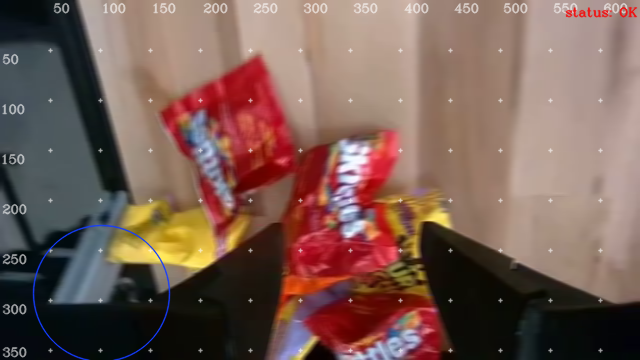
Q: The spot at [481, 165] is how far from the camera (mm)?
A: about 158 millimetres
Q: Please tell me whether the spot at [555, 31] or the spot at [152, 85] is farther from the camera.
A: the spot at [152, 85]
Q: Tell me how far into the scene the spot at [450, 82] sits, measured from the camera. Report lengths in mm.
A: about 150 millimetres
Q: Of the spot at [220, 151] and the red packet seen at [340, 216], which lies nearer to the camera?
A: the red packet seen at [340, 216]
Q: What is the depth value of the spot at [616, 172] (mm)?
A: about 146 millimetres
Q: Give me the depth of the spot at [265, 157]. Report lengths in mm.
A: about 168 millimetres
